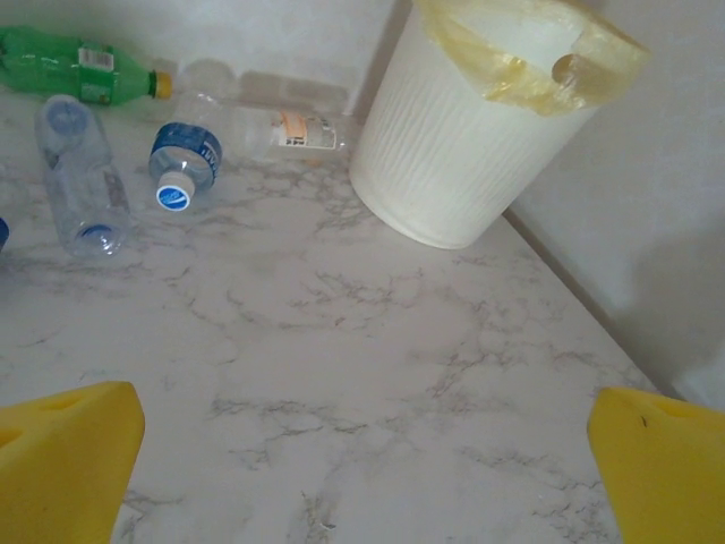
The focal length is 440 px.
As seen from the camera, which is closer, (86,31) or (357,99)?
(86,31)

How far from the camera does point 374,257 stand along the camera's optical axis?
1.723 ft

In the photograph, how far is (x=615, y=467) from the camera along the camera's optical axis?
86mm

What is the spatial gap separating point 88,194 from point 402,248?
13.59 inches

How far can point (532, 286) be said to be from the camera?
0.637 m

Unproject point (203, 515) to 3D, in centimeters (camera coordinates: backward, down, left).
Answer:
(-27.4, 15.3, 9.8)

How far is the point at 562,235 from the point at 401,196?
13.62 inches

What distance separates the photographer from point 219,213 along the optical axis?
18.26 inches

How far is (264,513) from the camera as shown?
0.950 ft

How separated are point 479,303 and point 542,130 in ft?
0.695

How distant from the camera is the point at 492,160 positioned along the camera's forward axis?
488mm

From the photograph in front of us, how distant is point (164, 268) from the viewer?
1.275 feet

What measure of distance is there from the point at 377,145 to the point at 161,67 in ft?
0.951

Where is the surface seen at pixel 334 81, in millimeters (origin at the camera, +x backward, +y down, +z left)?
(-695, -297, 41)

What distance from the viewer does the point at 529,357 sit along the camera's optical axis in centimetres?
52.2

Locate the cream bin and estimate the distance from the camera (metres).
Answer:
[442,159], 0.498 metres

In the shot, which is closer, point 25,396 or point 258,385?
point 25,396

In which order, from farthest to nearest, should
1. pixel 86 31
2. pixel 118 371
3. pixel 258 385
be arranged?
1. pixel 86 31
2. pixel 258 385
3. pixel 118 371
